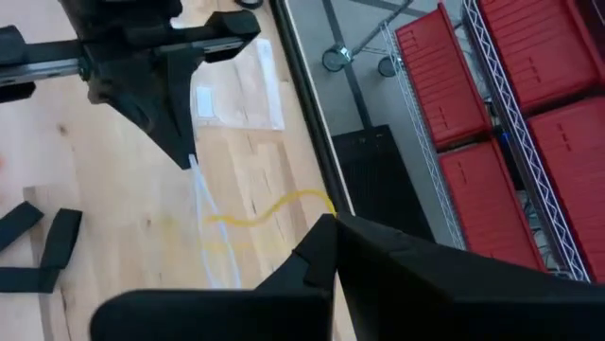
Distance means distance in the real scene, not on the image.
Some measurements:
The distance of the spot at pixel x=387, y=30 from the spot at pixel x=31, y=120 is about 135.5 cm.
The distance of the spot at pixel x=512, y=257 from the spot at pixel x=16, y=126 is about 132.4 cm.
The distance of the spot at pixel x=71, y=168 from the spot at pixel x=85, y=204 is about 4.2 cm.
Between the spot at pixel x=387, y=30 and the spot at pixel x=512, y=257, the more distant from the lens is the spot at pixel x=387, y=30.
